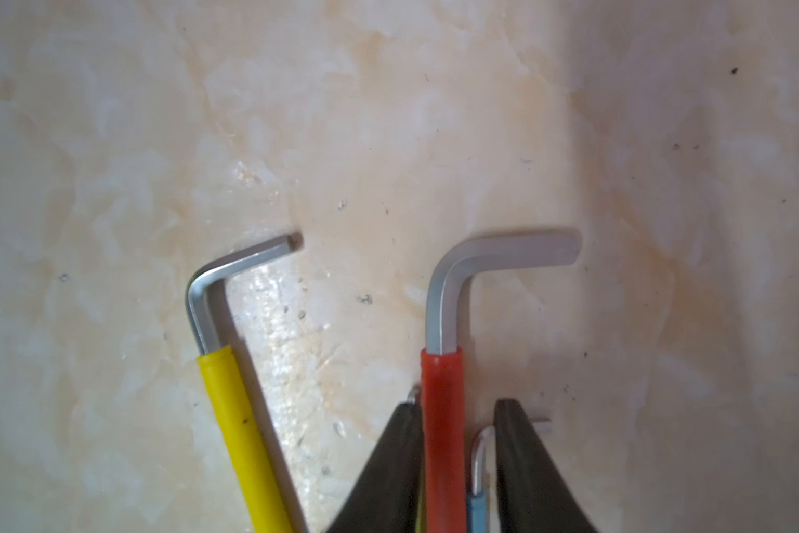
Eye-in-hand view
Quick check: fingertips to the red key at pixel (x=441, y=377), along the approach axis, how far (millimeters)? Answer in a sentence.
To be level with the red key at pixel (x=441, y=377), the gripper must still advance 15 millimeters.
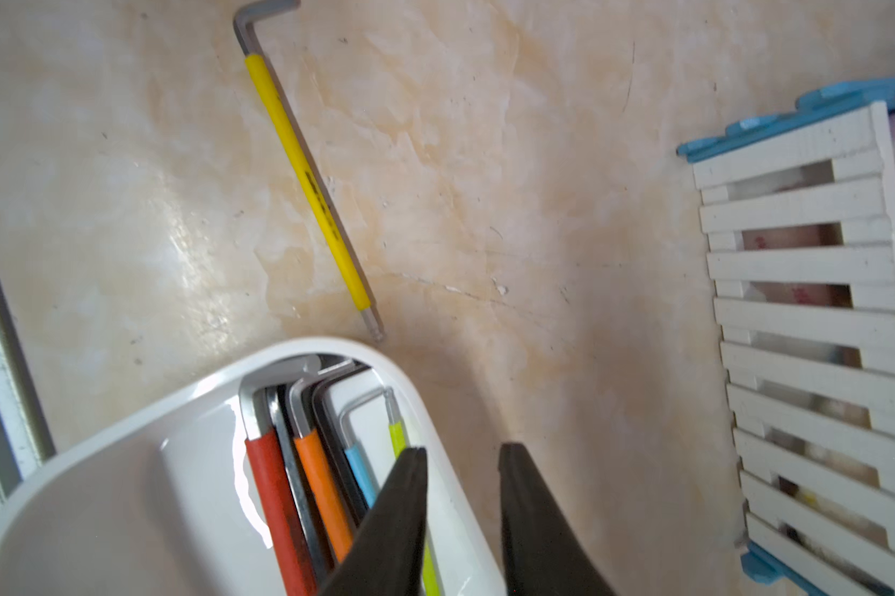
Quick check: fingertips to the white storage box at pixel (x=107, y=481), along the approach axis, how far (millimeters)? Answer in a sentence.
To be level with the white storage box at pixel (x=107, y=481), the gripper must still advance 46 millimeters.
